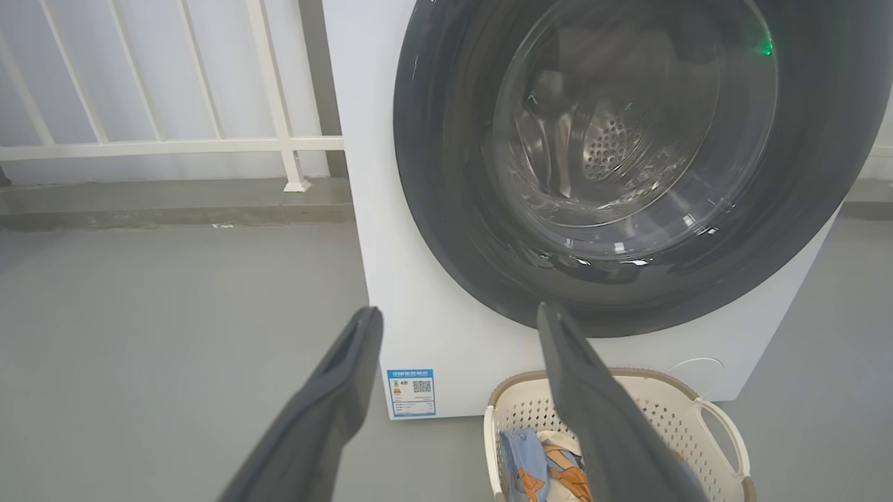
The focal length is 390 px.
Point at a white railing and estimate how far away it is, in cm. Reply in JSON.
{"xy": [145, 147], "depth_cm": 113.5}
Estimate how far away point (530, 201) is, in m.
0.471
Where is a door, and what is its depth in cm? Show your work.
Pixel: (456, 231)
Edges: (396, 152), (867, 152)
Size in pixels = 867 - 396 = 471 px
Actual size ≈ 47.4 cm
Depth = focal length · actual size / size in pixels = 390 · 47.4 / 471 = 39.2 cm
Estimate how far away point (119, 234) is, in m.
1.198
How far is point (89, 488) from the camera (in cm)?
52.7
